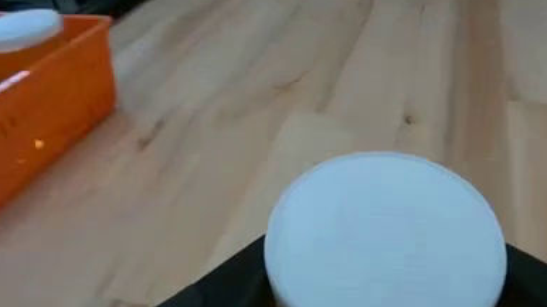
Estimate the distance between the camera and the white cap at (x=387, y=265). Reply in plain English.
Roughly 7.6 cm from the viewpoint.
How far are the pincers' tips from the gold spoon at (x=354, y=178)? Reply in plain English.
I'd need a view that shows the gold spoon, and this one doesn't.
